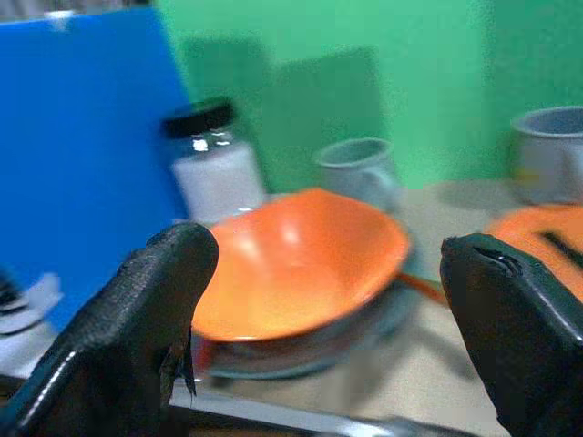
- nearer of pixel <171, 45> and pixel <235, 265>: pixel <235, 265>
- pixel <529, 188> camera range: 375 mm
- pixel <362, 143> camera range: 455 mm
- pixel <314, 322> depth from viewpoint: 231 mm
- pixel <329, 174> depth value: 415 mm
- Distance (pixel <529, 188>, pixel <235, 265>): 306 mm
